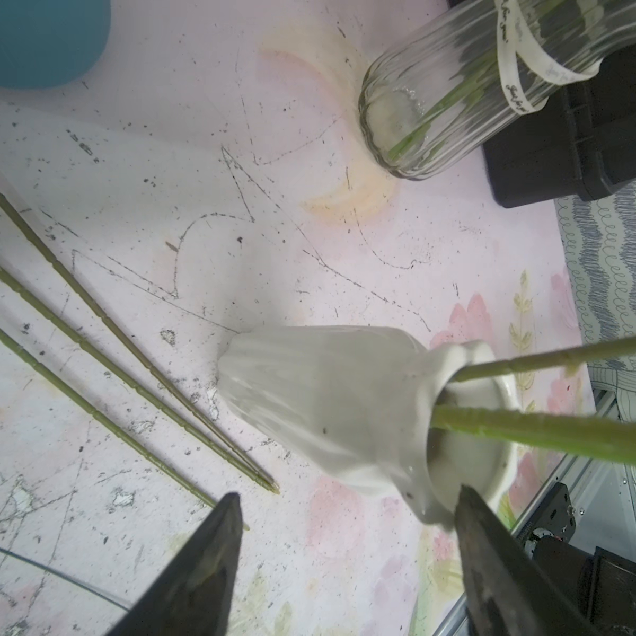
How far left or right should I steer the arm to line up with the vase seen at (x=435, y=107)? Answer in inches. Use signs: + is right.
2.5
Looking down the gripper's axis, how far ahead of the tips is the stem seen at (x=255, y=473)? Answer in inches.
4.3
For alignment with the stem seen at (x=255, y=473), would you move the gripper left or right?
left
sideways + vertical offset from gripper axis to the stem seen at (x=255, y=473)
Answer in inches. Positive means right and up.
[-2.5, -4.7]
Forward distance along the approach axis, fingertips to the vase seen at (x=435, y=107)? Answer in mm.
227
